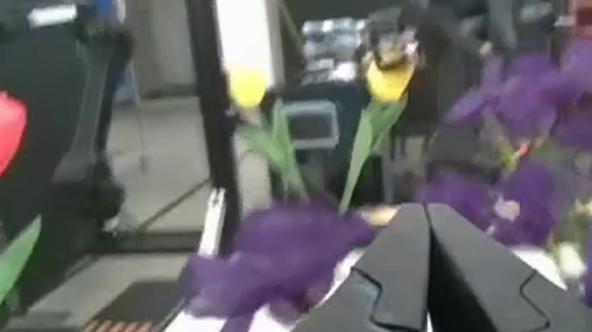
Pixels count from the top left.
(1) Which one's further back, the spot at pixel [45, 147] or the spot at pixel [83, 322]?
Solution: the spot at pixel [45, 147]
(2) How far is it from the spot at pixel [45, 147] over to the spot at pixel [74, 163]?
Solution: 2219 mm
(3) At what distance from the camera does the spot at pixel [377, 265] appear?
Solution: 75 mm
(4) Does the camera see the spot at pixel [300, 133] at a greater distance than the spot at pixel [74, 163]?
Solution: yes
(5) Find the distance between the spot at pixel [188, 239] and the spot at pixel [83, 322].
Solution: 1857 mm
